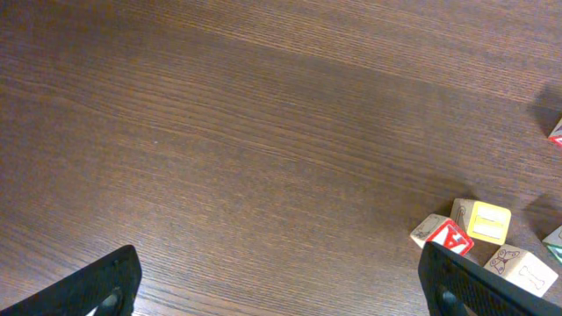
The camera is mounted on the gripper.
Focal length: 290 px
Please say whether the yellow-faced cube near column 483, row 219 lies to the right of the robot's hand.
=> Yes
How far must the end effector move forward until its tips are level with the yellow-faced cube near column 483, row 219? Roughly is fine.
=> About 12 cm
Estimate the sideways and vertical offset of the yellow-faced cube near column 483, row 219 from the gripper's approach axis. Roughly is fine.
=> 17 cm right, then 7 cm down
